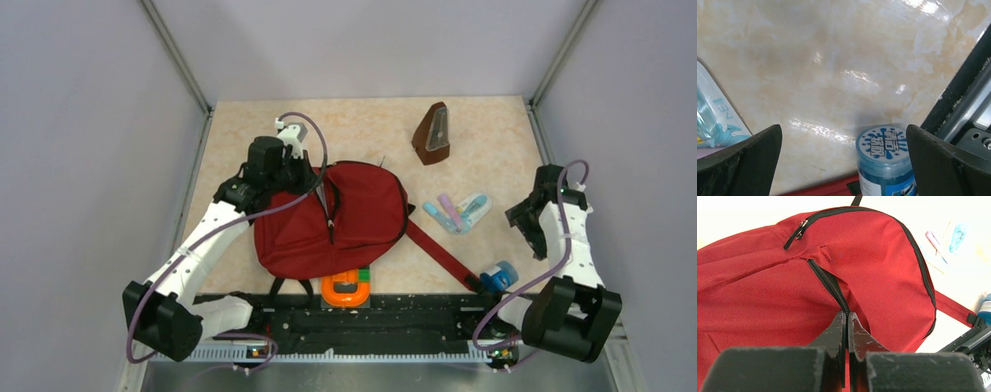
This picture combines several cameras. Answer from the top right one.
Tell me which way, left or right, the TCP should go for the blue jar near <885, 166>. right
